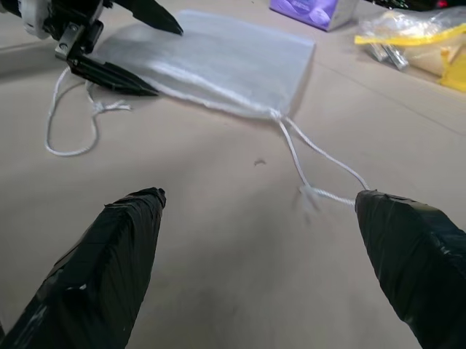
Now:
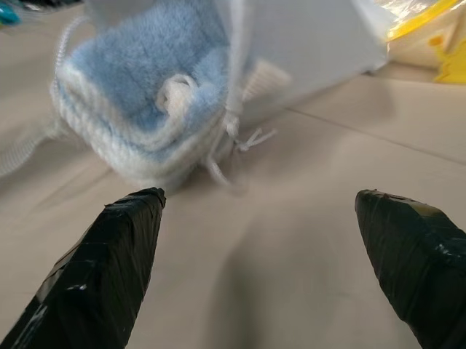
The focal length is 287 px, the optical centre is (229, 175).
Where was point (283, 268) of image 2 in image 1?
[336, 136]
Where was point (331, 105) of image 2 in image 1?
[367, 79]
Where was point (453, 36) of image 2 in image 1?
[455, 53]
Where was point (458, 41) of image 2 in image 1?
[458, 57]
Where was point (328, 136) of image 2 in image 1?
[363, 93]
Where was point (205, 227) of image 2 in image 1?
[293, 114]
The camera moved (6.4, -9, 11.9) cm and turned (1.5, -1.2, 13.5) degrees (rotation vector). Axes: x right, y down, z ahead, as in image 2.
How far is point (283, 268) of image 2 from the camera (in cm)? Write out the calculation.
Match in image 1: (336, 136)
Lens distortion: small
Without the rotation = (336, 136) rotated by (-1.5, 1.2, -13.5) degrees = (331, 119)
Shift in y = 119 - 268 = -149 px
Pixels from centre = 119 - 175 = -56 px
Depth = (focal length * move down - pixels from centre * move ahead) / shift = (287 * (-9) - (-56) * 11.9) / (-149) = (-2583 - (-666.4)) / (-149) = -1916.6 / (-149) = 12.9 cm
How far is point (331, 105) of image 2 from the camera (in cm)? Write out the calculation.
Match in image 1: (367, 79)
Lens distortion: small
Without the rotation = (367, 79) rotated by (-1.5, 1.2, -13.5) degrees = (348, 56)
Shift in y = 56 - 105 = -49 px
Pixels from centre = 56 - 175 = -119 px
Depth = (focal length * move down - pixels from centre * move ahead) / shift = (287 * (-9) - (-119) * 11.9) / (-49) = (-2583 - (-1416.1)) / (-49) = -1166.9 / (-49) = 23.8 cm
